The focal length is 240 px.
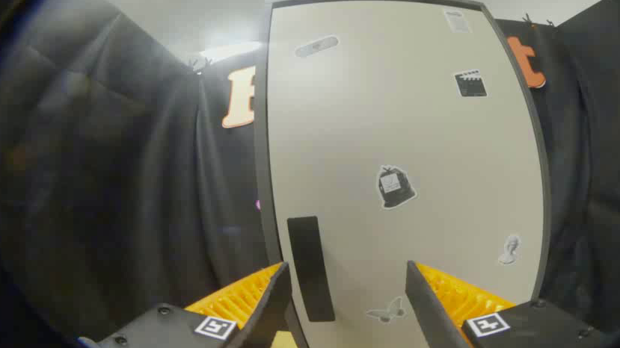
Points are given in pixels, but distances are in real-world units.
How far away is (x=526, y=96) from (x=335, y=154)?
0.259m

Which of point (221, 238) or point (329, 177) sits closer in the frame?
point (329, 177)

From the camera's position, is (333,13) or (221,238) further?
(221,238)

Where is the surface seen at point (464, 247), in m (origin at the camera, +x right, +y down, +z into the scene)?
(0.151, 0.088, 0.201)

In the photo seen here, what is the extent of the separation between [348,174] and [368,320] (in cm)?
17.8

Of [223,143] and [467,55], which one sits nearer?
[467,55]

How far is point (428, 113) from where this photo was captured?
0.723 feet

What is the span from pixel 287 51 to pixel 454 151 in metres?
0.223

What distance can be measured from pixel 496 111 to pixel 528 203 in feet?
0.420

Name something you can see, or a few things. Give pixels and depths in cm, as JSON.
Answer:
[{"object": "small printed label", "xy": [458, 21], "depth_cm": 22.3}, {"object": "square black-and-white marker tag", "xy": [215, 327], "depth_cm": 7.2}, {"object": "dark vertical handle", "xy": [310, 268], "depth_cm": 22.0}, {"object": "shoe cabinet door", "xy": [404, 136], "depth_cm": 22.2}, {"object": "clapperboard", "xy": [470, 83], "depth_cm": 21.5}, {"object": "butterfly", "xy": [388, 314], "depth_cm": 20.5}]

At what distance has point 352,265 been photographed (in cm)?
21.7

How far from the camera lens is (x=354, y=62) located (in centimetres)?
23.7

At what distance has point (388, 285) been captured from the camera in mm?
209

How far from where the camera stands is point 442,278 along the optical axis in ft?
0.370

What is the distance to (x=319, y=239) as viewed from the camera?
22.3 centimetres

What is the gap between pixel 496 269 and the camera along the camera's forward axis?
0.623 feet

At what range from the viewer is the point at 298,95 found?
0.792 ft

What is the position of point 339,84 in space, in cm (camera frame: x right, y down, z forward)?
(2.7, -10.7, 23.7)
